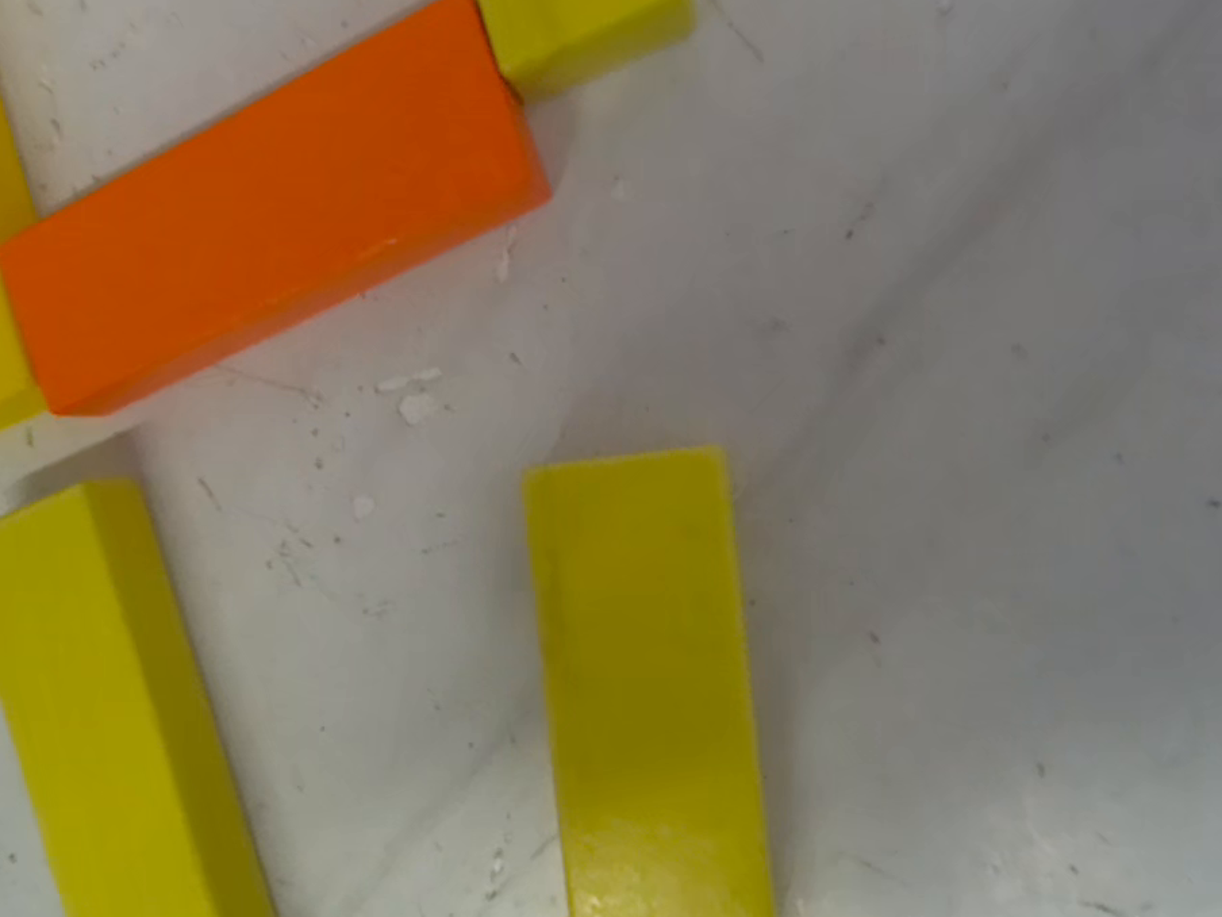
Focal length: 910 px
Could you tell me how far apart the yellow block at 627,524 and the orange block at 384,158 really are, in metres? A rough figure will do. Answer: Best guess: 0.06 m.
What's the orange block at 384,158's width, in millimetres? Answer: About 31 mm.
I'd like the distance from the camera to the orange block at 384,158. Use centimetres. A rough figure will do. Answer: 13 cm, roughly.
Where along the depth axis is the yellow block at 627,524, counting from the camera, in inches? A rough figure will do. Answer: The depth is 5 in.
